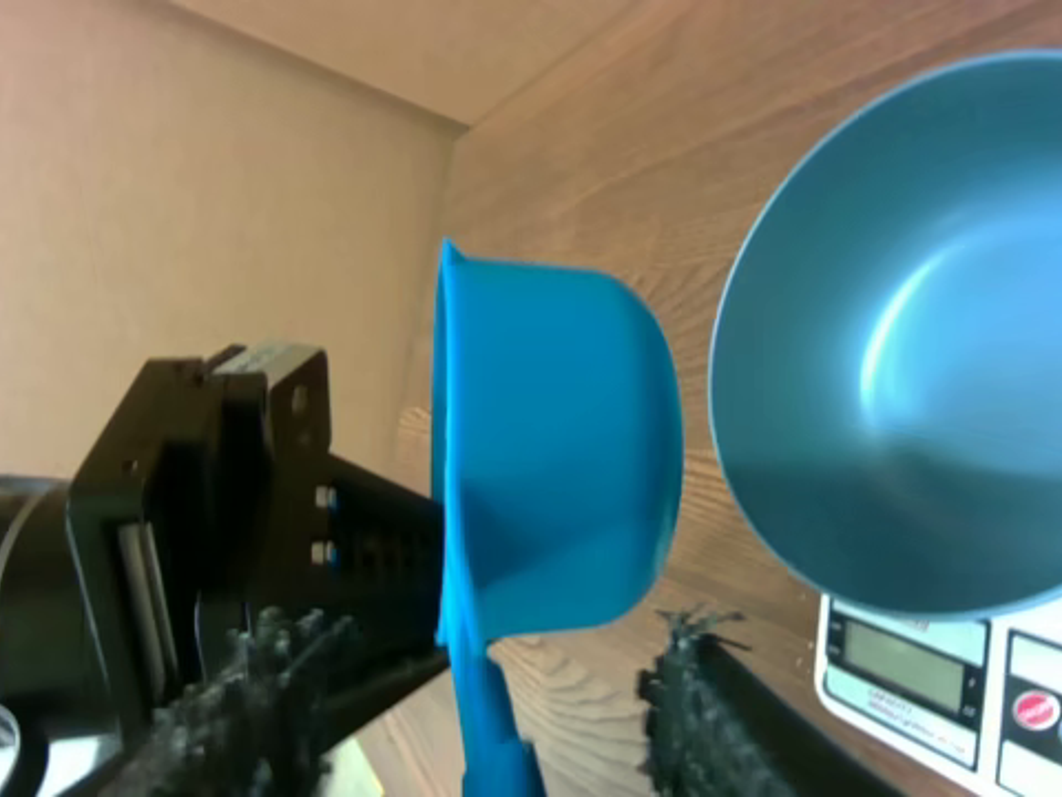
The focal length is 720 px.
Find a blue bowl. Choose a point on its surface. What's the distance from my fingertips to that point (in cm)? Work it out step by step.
Where the fingertips would meet: pixel (496, 658), depth ≈ 9.5 cm
Blue bowl: pixel (963, 401), depth ≈ 26.4 cm
Ahead = object depth − fingertip depth = 26.4 − 9.5 = 16.9 cm
Right of the fingertips ≈ 17.3 cm
Down from the fingertips ≈ -3.2 cm
Straight-line distance = √(ahead² + right² + down²) = √(16.9² + 17.3² + (-3.2)²) = 24.4 cm
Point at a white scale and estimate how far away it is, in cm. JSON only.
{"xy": [1047, 700], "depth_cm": 23.6}
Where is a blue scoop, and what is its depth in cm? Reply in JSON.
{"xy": [556, 421], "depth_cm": 13.6}
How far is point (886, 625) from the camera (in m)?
0.290
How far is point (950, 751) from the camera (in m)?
0.265
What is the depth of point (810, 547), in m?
0.248
